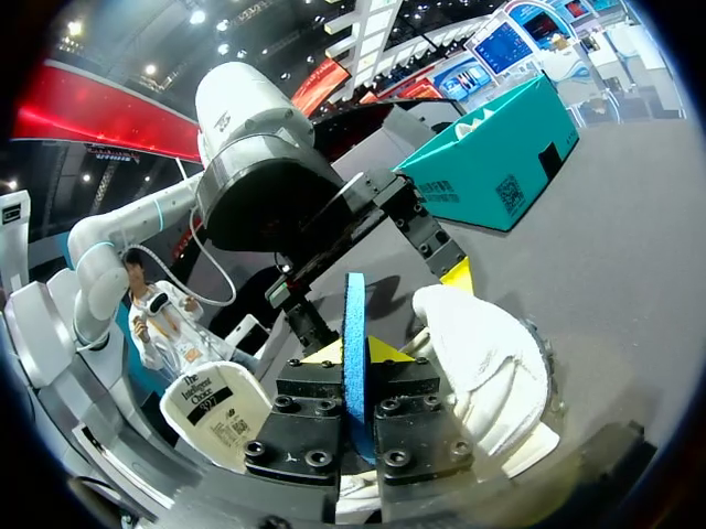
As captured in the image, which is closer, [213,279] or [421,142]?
[421,142]

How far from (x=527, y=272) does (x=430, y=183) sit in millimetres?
250

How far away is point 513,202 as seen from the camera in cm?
25.9

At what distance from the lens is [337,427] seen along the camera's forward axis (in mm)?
55

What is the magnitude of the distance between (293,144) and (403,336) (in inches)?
9.62

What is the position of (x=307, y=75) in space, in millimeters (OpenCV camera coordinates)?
(-1347, -4715, 4757)

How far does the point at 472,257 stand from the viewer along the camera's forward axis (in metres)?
0.296

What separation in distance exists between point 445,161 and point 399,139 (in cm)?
242.8

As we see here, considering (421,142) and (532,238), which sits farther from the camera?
(421,142)

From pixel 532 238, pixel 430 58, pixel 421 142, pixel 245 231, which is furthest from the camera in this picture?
pixel 430 58

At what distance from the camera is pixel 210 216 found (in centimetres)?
9.3

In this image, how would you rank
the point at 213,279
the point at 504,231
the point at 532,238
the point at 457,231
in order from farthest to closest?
the point at 213,279
the point at 457,231
the point at 504,231
the point at 532,238

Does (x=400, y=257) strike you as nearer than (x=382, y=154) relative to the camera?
Yes

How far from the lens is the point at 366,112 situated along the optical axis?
7.466ft

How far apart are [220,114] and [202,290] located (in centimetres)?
283.2

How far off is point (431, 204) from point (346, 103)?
248.25 inches

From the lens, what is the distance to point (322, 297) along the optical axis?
0.667 m

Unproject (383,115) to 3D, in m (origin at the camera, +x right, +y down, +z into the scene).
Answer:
(0.288, -1.603, 2.355)

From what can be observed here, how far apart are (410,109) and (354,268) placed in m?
2.466

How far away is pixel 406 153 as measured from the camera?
2.438 m

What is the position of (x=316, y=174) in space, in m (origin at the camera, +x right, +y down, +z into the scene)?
(-0.023, -0.042, 0.119)

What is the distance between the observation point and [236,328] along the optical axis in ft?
6.694

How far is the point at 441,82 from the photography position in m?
5.097
